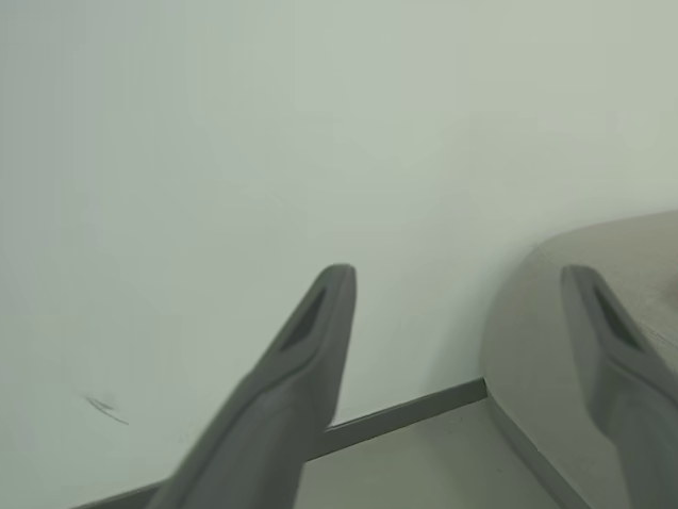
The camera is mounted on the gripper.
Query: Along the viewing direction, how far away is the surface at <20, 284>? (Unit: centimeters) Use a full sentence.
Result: The distance between the lens and the surface at <20, 284> is 48.6 centimeters.
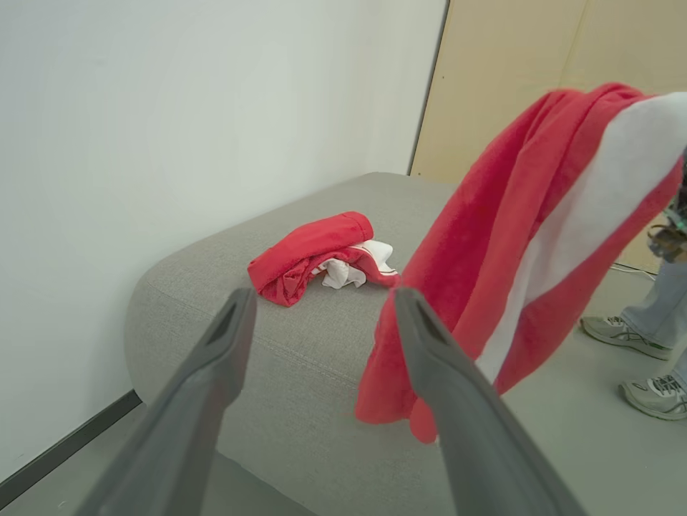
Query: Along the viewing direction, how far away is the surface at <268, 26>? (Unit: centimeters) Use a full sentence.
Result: The distance between the lens and the surface at <268, 26> is 62.5 centimeters.
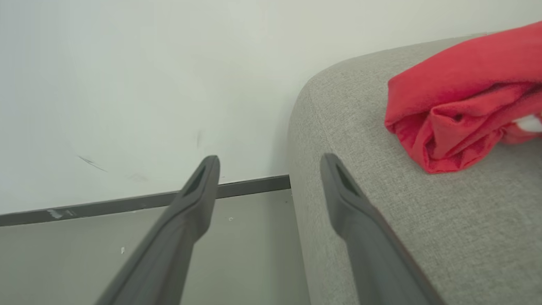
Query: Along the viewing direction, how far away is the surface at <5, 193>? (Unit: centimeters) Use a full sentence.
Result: The distance between the lens and the surface at <5, 193> is 57.5 centimeters.
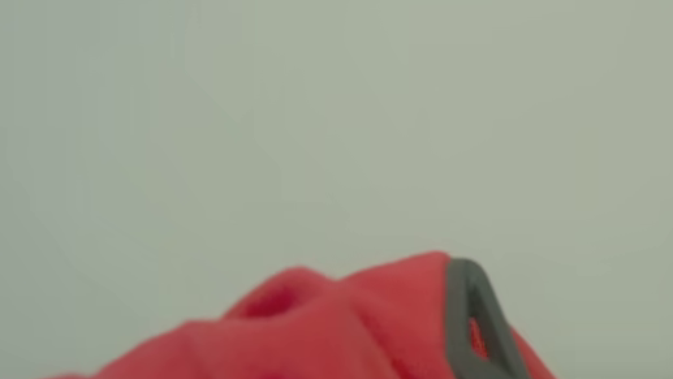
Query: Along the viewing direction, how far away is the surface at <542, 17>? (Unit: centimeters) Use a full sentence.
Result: The distance between the lens and the surface at <542, 17> is 54.0 centimeters.
